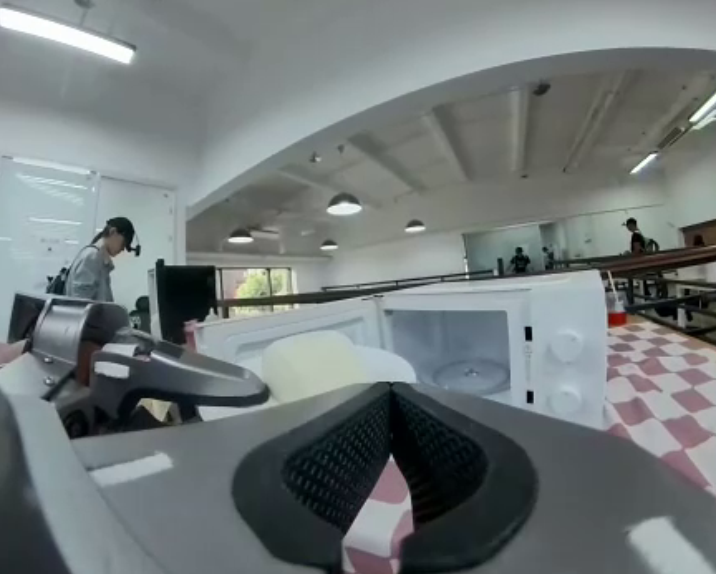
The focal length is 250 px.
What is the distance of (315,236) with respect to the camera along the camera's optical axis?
19.887 ft

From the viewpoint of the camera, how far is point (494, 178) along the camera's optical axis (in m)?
4.667

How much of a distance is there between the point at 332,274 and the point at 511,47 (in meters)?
5.695

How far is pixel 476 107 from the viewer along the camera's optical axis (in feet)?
9.770

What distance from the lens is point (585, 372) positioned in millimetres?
236

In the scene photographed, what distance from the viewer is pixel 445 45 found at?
111.7cm

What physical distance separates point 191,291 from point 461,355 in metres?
1.621

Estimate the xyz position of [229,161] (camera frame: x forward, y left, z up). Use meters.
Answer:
(2.367, 1.409, 1.285)

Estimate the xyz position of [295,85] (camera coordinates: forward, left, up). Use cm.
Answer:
(181.5, 61.6, 176.6)

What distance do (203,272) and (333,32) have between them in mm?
2260

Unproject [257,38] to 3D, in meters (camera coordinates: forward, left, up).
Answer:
(1.890, 1.201, 2.596)

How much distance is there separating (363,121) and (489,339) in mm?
1666

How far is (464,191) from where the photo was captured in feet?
16.469

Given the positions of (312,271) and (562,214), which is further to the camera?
(312,271)

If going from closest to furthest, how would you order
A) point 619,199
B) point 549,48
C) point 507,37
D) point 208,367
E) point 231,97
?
point 208,367, point 549,48, point 507,37, point 231,97, point 619,199

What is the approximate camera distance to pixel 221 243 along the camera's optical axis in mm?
5214

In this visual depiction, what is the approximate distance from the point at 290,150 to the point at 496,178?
4712 mm

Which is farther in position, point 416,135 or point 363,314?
point 416,135

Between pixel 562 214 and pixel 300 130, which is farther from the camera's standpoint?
pixel 562 214

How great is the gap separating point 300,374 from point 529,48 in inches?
73.91

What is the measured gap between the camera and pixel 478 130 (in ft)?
11.579

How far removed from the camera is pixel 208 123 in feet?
8.894

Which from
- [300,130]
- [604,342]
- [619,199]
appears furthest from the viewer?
[619,199]
